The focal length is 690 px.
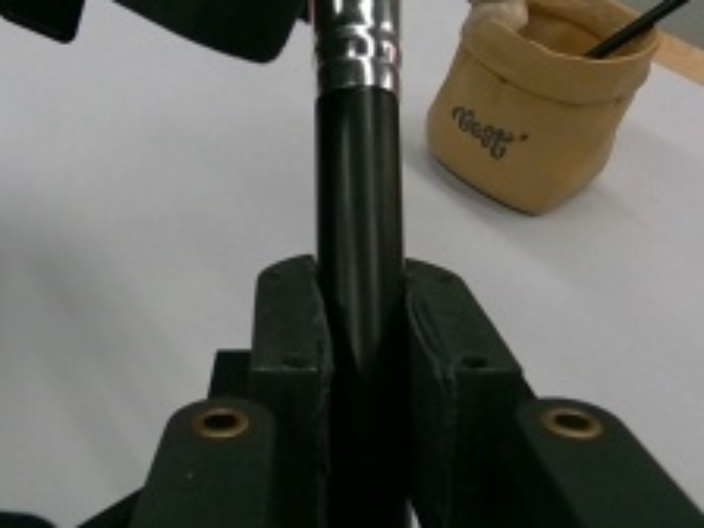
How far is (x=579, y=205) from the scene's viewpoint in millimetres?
329

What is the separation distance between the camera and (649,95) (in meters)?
0.414

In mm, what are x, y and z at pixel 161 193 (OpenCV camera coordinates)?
(-86, -32, 300)

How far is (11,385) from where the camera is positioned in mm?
220

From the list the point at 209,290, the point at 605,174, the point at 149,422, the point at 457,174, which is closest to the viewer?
the point at 149,422

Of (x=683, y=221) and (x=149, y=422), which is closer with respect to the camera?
(x=149, y=422)

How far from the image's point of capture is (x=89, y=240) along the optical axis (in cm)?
27.4

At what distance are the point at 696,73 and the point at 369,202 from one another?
48.1cm

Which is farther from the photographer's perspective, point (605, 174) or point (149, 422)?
point (605, 174)

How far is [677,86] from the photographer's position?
16.77 inches

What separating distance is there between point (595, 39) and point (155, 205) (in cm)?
21.1

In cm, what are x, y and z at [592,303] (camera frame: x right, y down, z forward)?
(9.5, 1.6, 28.2)

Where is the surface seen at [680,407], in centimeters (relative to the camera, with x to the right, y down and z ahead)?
(11.5, 5.1, 25.0)

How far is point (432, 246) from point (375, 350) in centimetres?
21.7

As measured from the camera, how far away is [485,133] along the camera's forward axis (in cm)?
30.2

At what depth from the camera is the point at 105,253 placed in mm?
270

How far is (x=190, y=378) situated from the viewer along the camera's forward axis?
0.758ft

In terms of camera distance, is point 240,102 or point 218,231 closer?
point 218,231

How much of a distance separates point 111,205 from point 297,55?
0.169 m

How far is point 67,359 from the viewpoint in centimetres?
23.0

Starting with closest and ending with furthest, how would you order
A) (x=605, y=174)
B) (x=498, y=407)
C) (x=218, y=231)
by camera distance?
(x=498, y=407), (x=218, y=231), (x=605, y=174)

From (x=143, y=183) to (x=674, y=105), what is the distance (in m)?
0.303

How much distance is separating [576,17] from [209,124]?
7.10 inches
